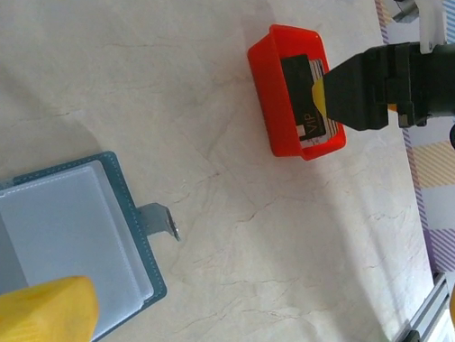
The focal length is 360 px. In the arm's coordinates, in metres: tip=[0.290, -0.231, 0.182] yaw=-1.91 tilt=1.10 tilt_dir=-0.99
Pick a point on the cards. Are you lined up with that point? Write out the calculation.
Cards: pixel (297, 87)
Where the gripper would land if lowered straight down: (42, 288)
Error right in the image ≈ 0.180 m
Error up in the image ≈ 0.188 m
Image right, in the arm's axes = (cos(yaw), sin(yaw)) = (cos(-1.91), sin(-1.91)) = (-0.333, -0.943)
Image up, in the arm's axes = (-sin(yaw), cos(yaw)) = (0.943, -0.333)
Move = error right × image right + error up × image up = 0.180 × (-0.333, -0.943) + 0.188 × (0.943, -0.333) = (0.117, -0.232) m
Goal = tip + move = (0.290, -0.231) + (0.117, -0.232) = (0.407, -0.463) m
Distance to move = √(0.117² + (-0.232)²) = 0.260 m
Lined up (within 0.02 m)? 0.260 ≥ 0.02, so no
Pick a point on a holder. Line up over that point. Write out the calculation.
Holder: pixel (68, 232)
Where the gripper would land if lowered straight down: (42, 288)
Error right in the image ≈ 0.005 m
Error up in the image ≈ 0.030 m
Image right, in the arm's axes = (cos(yaw), sin(yaw)) = (cos(-1.91), sin(-1.91)) = (-0.333, -0.943)
Image up, in the arm's axes = (-sin(yaw), cos(yaw)) = (0.943, -0.333)
Move = error right × image right + error up × image up = 0.005 × (-0.333, -0.943) + 0.030 × (0.943, -0.333) = (0.027, -0.015) m
Goal = tip + move = (0.290, -0.231) + (0.027, -0.015) = (0.317, -0.246) m
Distance to move = √(0.027² + (-0.015)²) = 0.031 m
Lined up before the move (within 0.02 m)? 0.031 ≥ 0.02, so no
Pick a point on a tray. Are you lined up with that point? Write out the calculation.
Tray: pixel (268, 92)
Where the gripper would land if lowered straight down: (42, 288)
Error right in the image ≈ 0.158 m
Error up in the image ≈ 0.179 m
Image right, in the arm's axes = (cos(yaw), sin(yaw)) = (cos(-1.91), sin(-1.91)) = (-0.333, -0.943)
Image up, in the arm's axes = (-sin(yaw), cos(yaw)) = (0.943, -0.333)
Move = error right × image right + error up × image up = 0.158 × (-0.333, -0.943) + 0.179 × (0.943, -0.333) = (0.116, -0.209) m
Goal = tip + move = (0.290, -0.231) + (0.116, -0.209) = (0.406, -0.440) m
Distance to move = √(0.116² + (-0.209)²) = 0.239 m
Lined up (within 0.02 m)? 0.239 ≥ 0.02, so no
